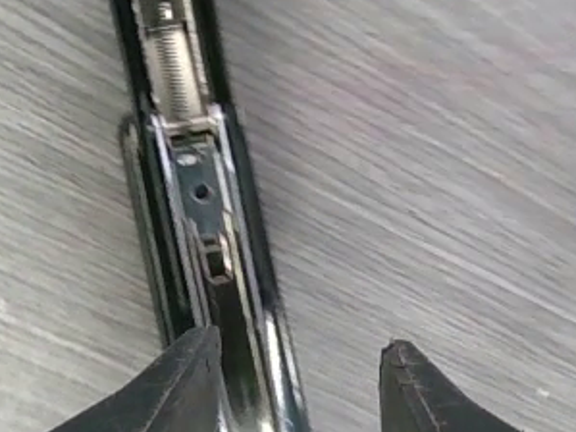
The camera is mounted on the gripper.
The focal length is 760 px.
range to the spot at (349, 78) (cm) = 20.8
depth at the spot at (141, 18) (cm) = 17.7
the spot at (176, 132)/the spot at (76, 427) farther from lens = spot at (176, 132)
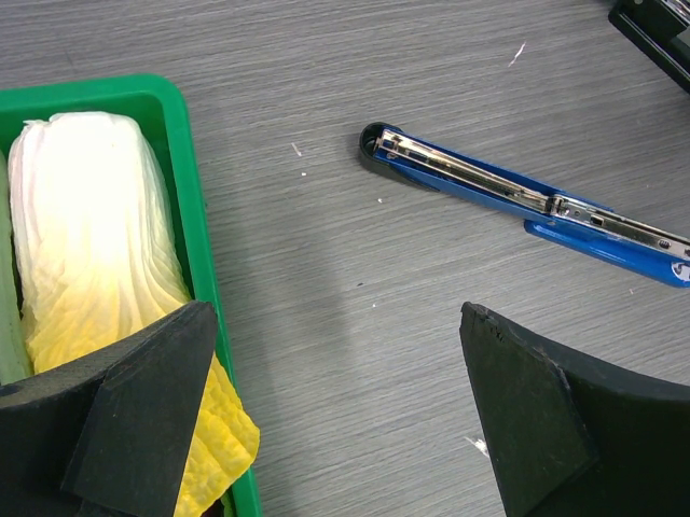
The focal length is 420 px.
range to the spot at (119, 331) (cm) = 18.5
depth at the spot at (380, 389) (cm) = 28.8
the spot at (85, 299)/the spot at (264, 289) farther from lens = spot at (264, 289)
